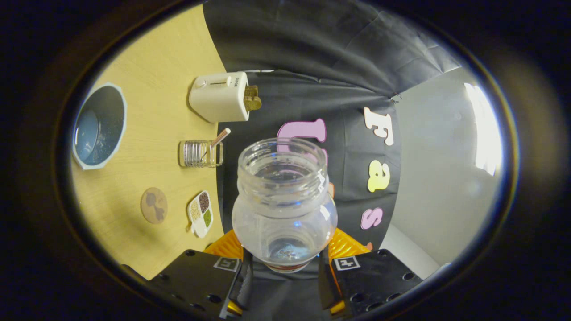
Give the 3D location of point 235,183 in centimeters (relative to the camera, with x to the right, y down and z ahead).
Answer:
(-29.3, 10.7, 76.5)

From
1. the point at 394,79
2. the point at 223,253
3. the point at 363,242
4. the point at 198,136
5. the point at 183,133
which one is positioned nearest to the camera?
the point at 223,253

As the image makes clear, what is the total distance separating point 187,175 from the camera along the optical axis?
360 millimetres

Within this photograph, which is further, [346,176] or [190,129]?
[346,176]

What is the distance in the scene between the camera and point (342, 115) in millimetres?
901

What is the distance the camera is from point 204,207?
0.414m

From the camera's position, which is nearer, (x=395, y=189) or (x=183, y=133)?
(x=183, y=133)

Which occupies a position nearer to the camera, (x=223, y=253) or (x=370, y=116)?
(x=223, y=253)

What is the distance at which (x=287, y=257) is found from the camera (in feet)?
0.259

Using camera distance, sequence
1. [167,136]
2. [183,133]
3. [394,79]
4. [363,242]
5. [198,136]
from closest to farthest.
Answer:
[167,136], [183,133], [198,136], [394,79], [363,242]

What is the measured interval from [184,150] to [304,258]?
386 mm

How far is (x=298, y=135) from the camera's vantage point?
84.9cm

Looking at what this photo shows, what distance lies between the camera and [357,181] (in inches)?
36.13

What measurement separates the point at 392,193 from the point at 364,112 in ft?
2.692

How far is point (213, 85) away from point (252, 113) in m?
0.516

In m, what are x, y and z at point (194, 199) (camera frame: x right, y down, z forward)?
(-0.280, 0.115, 0.358)

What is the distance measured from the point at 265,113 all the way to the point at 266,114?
1.1 cm

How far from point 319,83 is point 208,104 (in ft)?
2.818

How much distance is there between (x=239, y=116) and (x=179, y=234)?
0.471m

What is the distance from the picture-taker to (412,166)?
1.098 meters

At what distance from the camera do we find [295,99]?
34.07 inches

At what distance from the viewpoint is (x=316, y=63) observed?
2.278 ft

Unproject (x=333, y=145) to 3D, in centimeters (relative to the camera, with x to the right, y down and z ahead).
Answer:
(27.9, -15.0, 87.6)
